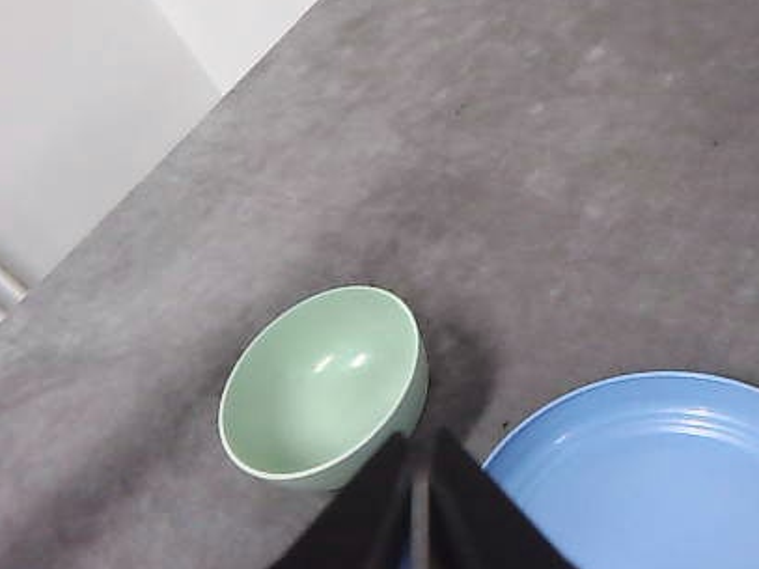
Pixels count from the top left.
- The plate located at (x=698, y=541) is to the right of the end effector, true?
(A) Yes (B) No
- A
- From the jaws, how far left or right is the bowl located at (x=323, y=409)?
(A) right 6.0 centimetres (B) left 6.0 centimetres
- B
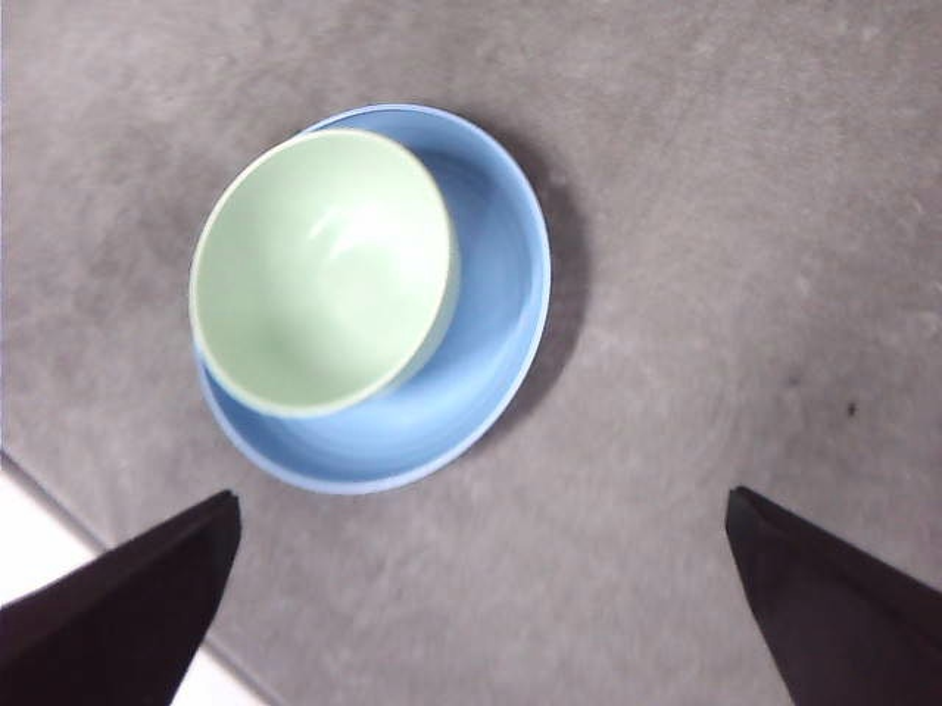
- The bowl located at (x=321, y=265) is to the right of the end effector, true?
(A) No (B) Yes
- A
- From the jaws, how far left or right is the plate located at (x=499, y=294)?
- right 0.8 centimetres
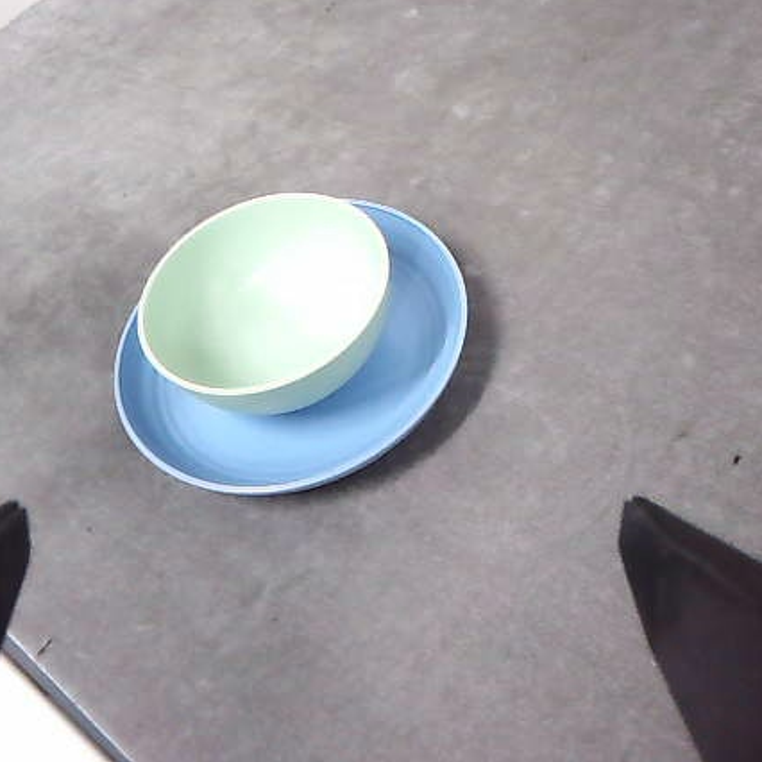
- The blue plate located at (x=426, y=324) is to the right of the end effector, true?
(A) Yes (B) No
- A
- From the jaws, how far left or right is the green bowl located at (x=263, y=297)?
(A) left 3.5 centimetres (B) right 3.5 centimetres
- A
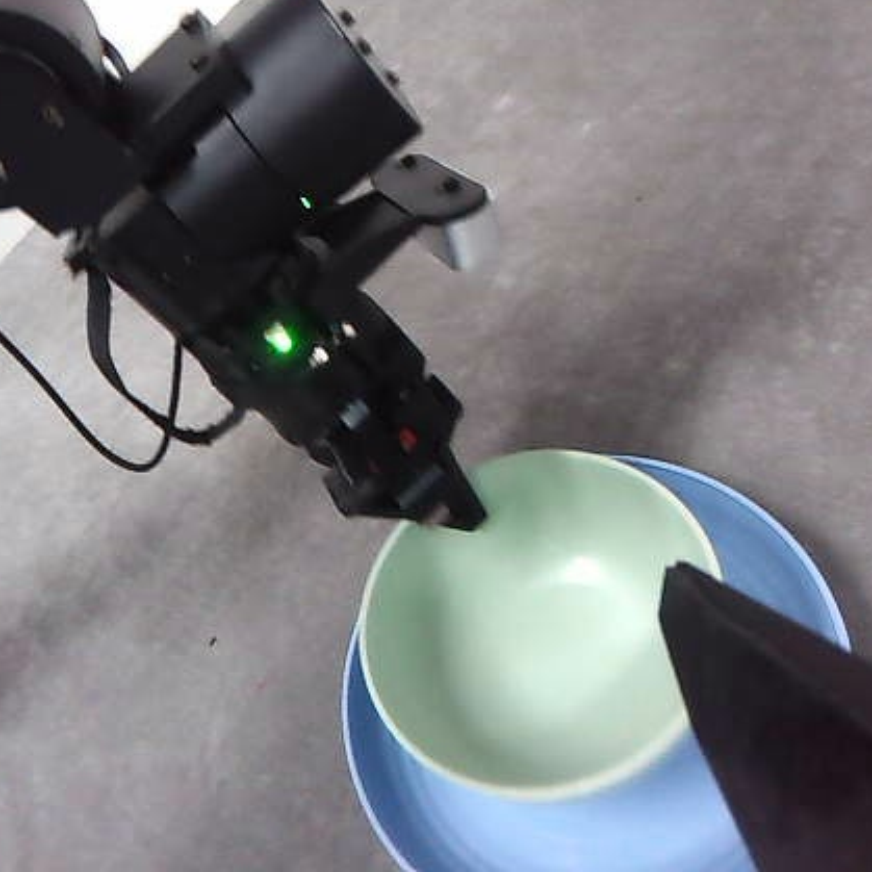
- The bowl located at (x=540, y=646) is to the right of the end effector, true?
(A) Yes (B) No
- A
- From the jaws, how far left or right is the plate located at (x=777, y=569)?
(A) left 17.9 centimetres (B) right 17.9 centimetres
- B
